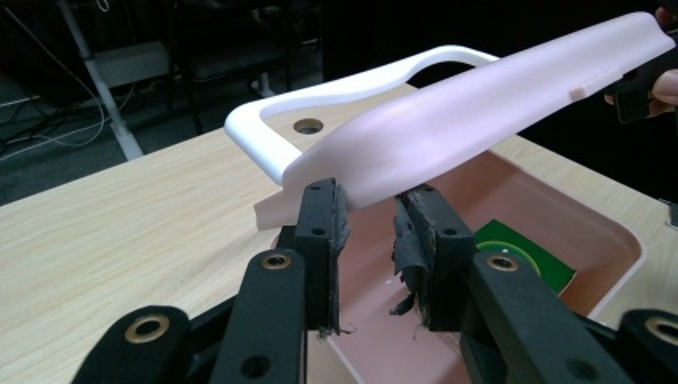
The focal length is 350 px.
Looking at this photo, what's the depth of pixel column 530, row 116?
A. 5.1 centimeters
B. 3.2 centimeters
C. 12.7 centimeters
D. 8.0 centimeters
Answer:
C
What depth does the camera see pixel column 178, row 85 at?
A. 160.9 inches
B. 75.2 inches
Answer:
B
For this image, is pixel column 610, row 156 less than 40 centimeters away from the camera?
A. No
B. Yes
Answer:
A
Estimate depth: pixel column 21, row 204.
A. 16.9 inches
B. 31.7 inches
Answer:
A
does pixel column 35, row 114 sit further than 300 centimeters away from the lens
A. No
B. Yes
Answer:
A
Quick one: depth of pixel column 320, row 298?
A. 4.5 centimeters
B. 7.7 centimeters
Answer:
B
